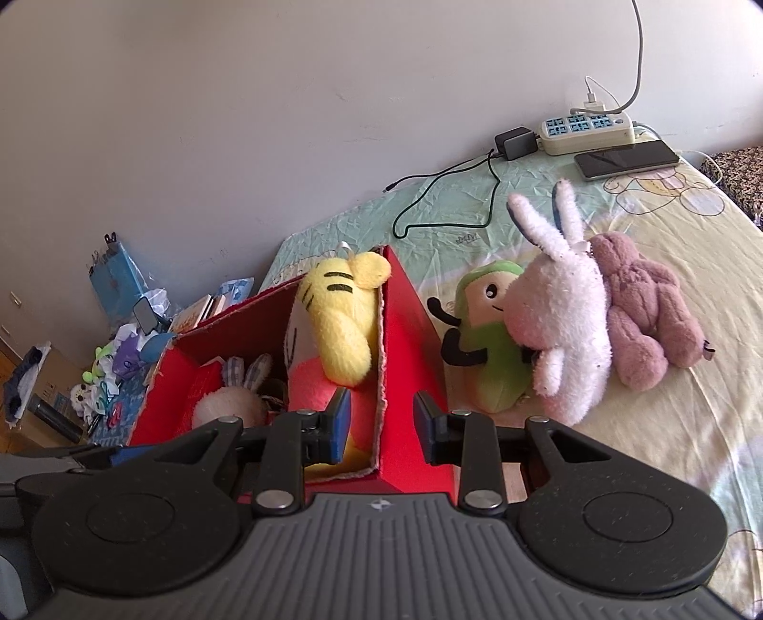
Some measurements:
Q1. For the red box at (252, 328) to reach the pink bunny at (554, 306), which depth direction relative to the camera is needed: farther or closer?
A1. closer

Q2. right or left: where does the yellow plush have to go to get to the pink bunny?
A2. right

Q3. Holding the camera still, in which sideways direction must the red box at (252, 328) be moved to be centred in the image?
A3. right

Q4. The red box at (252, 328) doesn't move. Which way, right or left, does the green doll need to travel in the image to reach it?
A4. left

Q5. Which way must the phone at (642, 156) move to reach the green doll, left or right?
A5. left

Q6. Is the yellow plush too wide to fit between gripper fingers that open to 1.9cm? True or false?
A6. true

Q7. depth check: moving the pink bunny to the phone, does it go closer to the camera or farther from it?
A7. farther

